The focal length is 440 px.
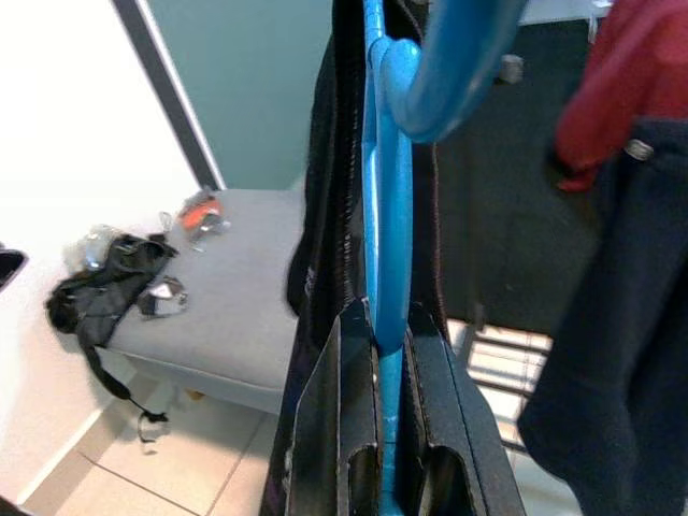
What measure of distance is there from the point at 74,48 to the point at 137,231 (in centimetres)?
41.3

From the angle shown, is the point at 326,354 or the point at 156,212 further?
the point at 156,212

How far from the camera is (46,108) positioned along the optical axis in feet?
2.819

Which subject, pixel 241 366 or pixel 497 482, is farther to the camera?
pixel 241 366

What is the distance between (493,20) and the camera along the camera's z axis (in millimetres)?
59

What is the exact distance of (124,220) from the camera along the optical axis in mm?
1029

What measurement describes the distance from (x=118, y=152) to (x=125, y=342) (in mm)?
460

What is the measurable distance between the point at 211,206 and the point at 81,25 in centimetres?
46.2

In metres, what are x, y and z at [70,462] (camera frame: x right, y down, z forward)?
(-0.609, 0.476, 0.956)

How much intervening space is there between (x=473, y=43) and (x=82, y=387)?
1.150 meters

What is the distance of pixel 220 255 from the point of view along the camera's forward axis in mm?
957

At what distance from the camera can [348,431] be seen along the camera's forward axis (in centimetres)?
6.4

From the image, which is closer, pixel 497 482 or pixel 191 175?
pixel 497 482

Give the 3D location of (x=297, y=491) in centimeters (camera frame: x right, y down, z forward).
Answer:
(-0.6, 3.5, 6.1)

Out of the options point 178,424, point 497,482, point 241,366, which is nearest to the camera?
point 497,482

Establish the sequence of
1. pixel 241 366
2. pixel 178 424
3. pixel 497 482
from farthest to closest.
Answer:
1. pixel 178 424
2. pixel 241 366
3. pixel 497 482

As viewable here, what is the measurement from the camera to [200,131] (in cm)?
124.8

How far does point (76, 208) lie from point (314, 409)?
1039mm

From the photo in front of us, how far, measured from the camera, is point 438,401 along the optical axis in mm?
70

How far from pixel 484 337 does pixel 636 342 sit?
2.429 ft

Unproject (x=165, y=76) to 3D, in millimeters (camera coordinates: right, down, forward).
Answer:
(-461, -450, 1114)

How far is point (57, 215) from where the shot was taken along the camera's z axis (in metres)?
0.897

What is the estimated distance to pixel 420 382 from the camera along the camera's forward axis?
0.239 feet
